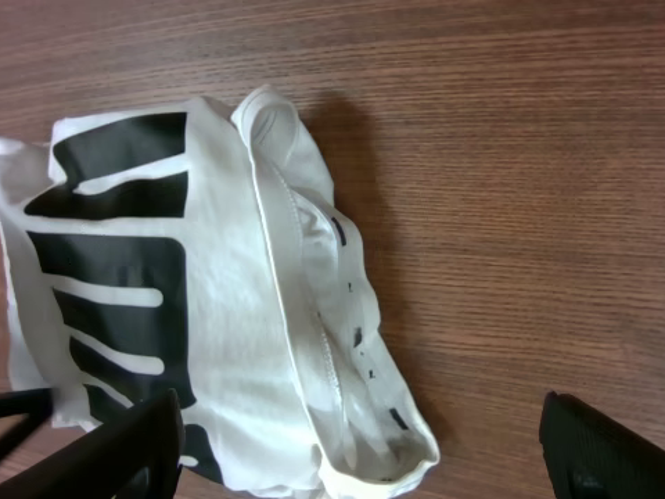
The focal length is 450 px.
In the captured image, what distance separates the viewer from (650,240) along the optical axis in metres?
0.181

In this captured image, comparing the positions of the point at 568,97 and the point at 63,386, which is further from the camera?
the point at 63,386

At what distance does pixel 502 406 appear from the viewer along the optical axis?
0.218 meters

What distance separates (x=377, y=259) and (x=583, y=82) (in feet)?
0.405

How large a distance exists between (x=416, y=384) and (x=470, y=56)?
16.4 cm

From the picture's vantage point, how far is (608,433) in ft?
0.227

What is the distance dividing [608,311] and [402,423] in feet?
0.371

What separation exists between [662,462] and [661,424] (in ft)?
0.569

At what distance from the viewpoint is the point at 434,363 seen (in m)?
0.228

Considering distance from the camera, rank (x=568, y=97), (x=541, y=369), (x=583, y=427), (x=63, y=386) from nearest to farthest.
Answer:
(x=583, y=427) < (x=568, y=97) < (x=541, y=369) < (x=63, y=386)

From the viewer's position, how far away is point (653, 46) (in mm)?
170

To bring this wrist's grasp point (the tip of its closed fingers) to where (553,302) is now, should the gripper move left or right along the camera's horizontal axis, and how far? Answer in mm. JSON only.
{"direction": "right", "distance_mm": 95}

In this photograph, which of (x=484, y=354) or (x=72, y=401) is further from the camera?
(x=72, y=401)

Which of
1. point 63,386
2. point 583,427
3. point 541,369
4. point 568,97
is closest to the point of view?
point 583,427

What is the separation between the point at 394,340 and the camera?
23.4 centimetres

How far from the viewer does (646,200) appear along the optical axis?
17.9cm

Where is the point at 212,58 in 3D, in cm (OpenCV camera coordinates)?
(-6.4, -10.3, 24.8)

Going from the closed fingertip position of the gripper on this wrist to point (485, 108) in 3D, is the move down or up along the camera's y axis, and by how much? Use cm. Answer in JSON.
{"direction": "up", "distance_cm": 9.8}

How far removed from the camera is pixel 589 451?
73mm

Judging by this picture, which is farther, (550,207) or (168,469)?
(550,207)

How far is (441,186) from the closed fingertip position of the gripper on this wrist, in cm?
14.1

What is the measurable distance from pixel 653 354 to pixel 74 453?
21.7cm

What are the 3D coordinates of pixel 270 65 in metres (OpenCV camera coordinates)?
(-0.031, -0.095, 0.235)

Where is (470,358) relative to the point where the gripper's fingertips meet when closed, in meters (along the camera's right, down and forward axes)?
(0.061, 0.020, 0.126)

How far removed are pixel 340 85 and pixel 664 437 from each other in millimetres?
225

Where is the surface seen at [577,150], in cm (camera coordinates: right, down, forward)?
(10.7, -4.3, 18.7)

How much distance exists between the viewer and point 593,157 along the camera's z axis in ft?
0.606
